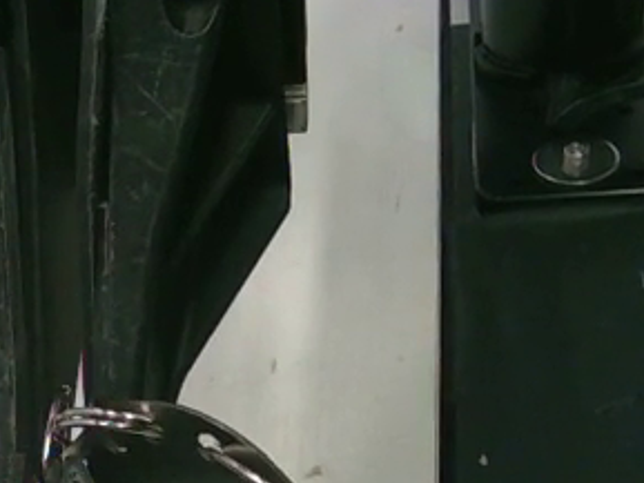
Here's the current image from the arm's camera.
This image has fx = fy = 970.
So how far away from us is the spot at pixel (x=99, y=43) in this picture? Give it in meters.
0.148 meters
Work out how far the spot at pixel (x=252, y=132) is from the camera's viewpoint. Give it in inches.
6.8 inches
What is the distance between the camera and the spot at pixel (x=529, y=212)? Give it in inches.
15.7 inches
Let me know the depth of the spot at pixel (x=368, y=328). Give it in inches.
14.3 inches
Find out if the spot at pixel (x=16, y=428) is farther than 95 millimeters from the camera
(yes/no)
Yes
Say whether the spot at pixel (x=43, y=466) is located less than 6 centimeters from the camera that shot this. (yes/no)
No
